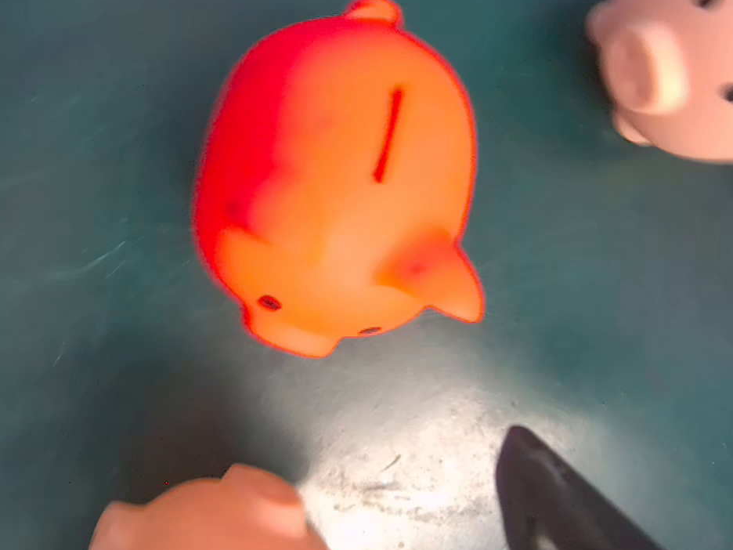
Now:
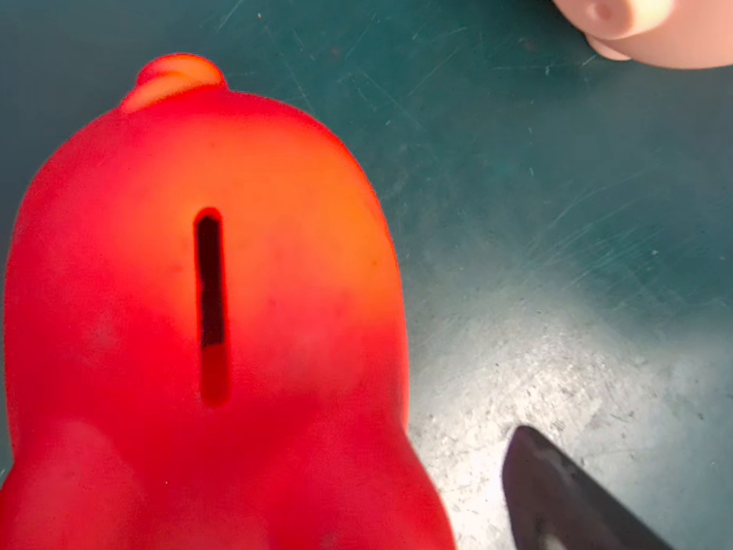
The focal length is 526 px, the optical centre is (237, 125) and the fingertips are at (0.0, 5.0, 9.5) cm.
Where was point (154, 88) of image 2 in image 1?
[369, 11]
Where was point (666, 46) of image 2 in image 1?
[668, 132]
